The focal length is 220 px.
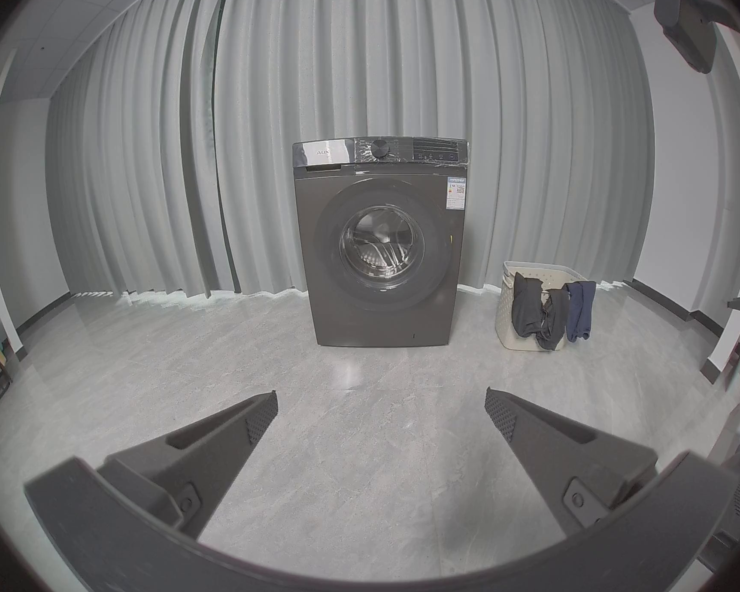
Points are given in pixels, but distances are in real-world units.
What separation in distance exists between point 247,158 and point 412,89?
1.02 m

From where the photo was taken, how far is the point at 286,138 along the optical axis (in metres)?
1.04

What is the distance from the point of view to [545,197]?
1150 millimetres

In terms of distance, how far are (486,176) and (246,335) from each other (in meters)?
1.62

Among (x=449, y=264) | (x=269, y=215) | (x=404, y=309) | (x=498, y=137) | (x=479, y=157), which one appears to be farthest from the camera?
(x=269, y=215)

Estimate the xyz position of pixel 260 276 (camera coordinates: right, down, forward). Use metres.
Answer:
(-0.761, -0.126, 1.460)

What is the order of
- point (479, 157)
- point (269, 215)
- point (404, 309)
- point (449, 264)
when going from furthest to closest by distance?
point (269, 215), point (479, 157), point (404, 309), point (449, 264)

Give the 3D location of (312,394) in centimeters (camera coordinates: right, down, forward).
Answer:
(-20.9, 35.9, 76.5)

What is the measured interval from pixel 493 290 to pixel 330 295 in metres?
1.17

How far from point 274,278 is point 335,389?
0.95 m

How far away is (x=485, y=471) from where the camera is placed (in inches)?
18.92

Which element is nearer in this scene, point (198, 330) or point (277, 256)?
point (198, 330)

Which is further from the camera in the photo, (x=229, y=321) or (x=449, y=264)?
(x=229, y=321)

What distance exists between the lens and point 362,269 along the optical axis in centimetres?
81.9

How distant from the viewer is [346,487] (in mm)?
481

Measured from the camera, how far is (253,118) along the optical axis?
978mm

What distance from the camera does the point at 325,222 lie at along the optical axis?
710 millimetres

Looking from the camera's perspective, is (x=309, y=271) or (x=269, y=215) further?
(x=269, y=215)

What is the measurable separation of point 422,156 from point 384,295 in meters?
0.49

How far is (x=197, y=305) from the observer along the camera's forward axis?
1.38 meters

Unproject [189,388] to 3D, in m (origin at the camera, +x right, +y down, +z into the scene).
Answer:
(-0.743, 0.393, 0.739)

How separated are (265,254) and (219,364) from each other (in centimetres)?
74.8

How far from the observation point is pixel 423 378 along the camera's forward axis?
2.685 feet
